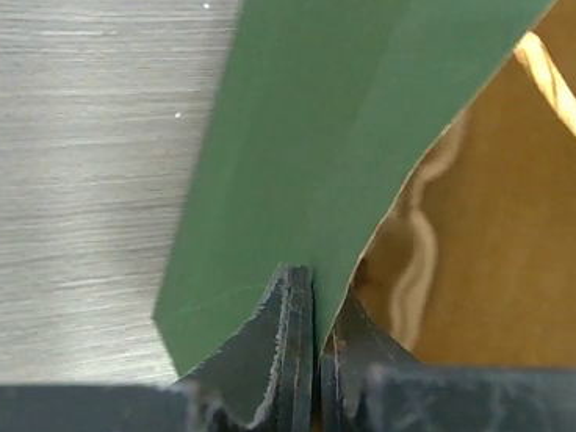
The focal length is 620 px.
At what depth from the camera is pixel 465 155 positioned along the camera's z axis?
302mm

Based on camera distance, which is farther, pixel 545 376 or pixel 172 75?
pixel 172 75

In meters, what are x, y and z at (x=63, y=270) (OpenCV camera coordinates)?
(-0.132, 0.032, 0.371)

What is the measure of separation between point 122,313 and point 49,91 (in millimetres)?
139

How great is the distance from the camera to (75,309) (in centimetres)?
37.2

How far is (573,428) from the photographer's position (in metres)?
0.032

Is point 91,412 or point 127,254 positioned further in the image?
point 127,254

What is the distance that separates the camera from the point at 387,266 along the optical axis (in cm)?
31.6

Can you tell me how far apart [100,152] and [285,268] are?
268 mm

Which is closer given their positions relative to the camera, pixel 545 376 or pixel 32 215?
pixel 545 376

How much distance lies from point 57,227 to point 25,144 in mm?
51

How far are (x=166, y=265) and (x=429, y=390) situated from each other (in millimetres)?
359

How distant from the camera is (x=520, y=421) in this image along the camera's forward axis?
3.2 centimetres

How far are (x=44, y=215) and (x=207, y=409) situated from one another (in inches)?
14.24

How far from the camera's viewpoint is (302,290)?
12.3cm

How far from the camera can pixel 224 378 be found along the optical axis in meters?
0.081

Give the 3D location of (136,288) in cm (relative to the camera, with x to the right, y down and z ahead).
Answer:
(-9.1, 4.4, 38.1)

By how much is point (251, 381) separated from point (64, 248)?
0.317 m

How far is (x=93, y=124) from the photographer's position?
375mm

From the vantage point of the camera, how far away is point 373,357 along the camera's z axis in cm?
8.9

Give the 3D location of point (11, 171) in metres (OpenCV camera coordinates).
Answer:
(-0.159, -0.026, 0.363)
